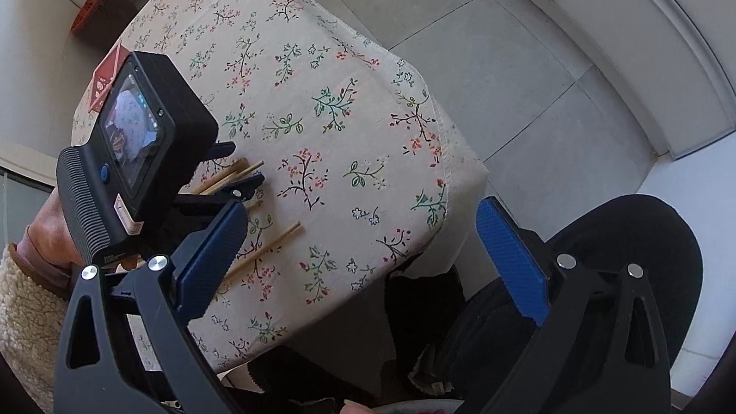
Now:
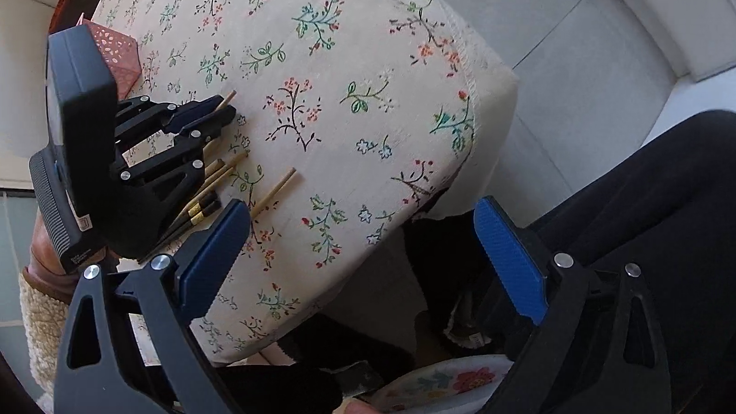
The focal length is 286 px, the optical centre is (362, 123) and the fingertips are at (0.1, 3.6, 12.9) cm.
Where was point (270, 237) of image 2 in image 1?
[270, 274]
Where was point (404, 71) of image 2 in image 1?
[397, 158]
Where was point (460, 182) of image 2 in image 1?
[432, 249]
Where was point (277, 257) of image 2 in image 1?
[274, 291]
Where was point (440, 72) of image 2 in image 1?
[425, 163]
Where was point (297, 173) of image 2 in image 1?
[301, 227]
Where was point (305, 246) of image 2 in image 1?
[299, 285]
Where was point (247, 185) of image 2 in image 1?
[256, 229]
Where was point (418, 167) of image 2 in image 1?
[398, 234]
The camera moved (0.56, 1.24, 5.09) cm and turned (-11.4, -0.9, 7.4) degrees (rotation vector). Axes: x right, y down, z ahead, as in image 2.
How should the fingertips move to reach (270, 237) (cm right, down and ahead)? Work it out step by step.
Same point in image 1: (270, 274)
Lens distortion: too large to triangulate
Estimated depth ≈ 19.8 cm
Right of the camera ≈ -7.1 cm
Down from the camera ≈ 8.7 cm
Offset = (right, down, depth) - fingertips = (-7.1, 8.7, 19.8) - (0.1, 3.6, 12.9) = (-7.2, 5.1, 6.9) cm
Between the fingers? no
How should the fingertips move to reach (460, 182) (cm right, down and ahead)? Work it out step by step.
Same point in image 1: (432, 249)
Lens distortion: too large to triangulate
Estimated depth ≈ 21.1 cm
Right of the camera ≈ 7.6 cm
Down from the camera ≈ 4.5 cm
Offset = (right, down, depth) - fingertips = (7.6, 4.5, 21.1) - (0.1, 3.6, 12.9) = (7.5, 0.9, 8.2) cm
Between the fingers? no
